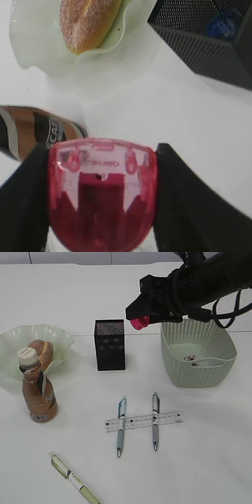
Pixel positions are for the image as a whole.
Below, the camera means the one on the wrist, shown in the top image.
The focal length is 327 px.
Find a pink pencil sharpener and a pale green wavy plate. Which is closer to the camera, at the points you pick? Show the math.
Pink pencil sharpener: at (102, 193), depth: about 9.9 cm
Pale green wavy plate: at (38, 30), depth: about 46.9 cm
Depths: 9.9 < 46.9
Answer: pink pencil sharpener
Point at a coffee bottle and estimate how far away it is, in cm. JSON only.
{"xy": [14, 126], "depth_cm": 31.2}
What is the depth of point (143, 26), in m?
0.401
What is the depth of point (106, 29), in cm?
40.0
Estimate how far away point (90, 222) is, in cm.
10.0
